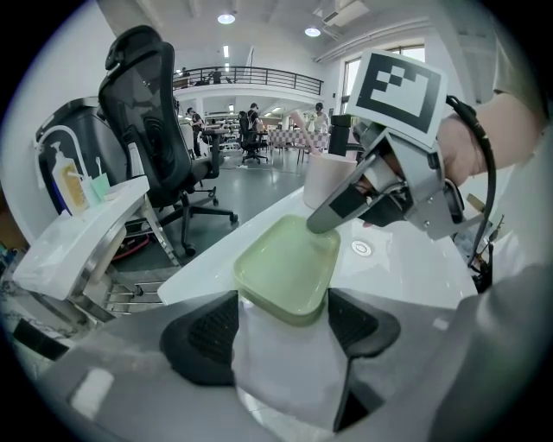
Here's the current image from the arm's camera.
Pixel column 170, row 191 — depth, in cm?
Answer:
~49.4cm.
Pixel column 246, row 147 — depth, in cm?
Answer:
~258.7cm.
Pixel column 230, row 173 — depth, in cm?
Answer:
~204.0cm.
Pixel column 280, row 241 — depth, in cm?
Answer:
~12.9cm.
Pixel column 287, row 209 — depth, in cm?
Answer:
~21.3cm.
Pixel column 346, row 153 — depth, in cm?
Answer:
~23.4cm.
